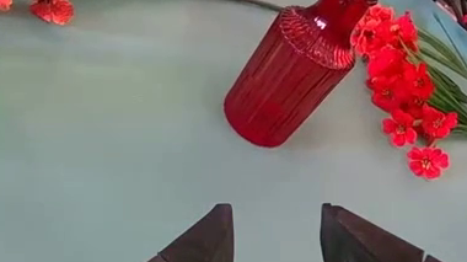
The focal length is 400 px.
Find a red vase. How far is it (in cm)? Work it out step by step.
Location: (302, 60)
Edge pixels: (270, 29), (334, 86)
Size in pixels = √((334 − 270)² + (86 − 29)²) = 86 px
True size ≈ 5.5 cm
Depth = focal length × true size / size in pixels = 400 × 5.5 / 86 = 25.6 cm
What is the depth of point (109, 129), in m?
0.24
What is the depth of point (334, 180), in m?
0.31
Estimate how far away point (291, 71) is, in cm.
25.0
